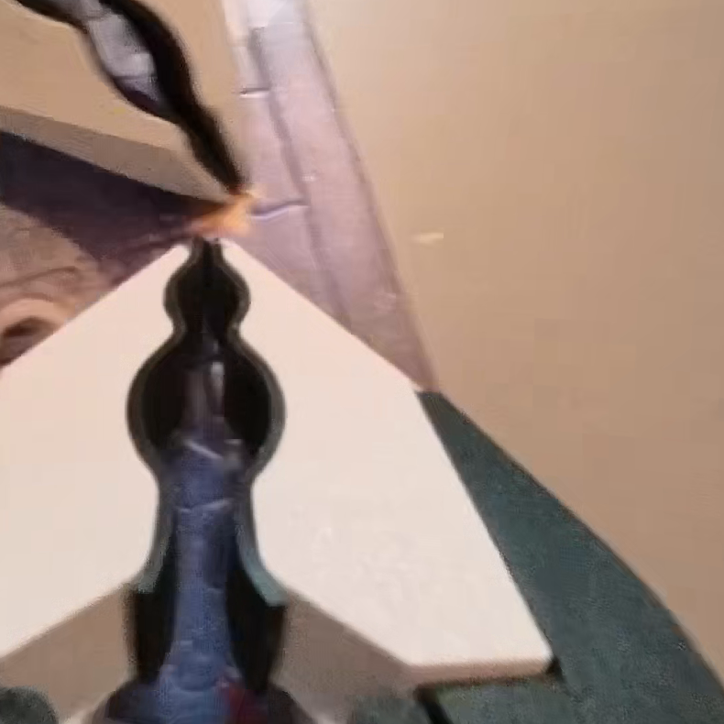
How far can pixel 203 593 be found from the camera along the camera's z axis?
0.14 metres

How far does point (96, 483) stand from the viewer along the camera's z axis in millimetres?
77

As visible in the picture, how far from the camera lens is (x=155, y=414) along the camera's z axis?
0.323 ft

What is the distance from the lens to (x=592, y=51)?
17.3 cm

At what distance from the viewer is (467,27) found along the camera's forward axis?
6.63 inches

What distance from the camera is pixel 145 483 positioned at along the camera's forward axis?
0.256 ft
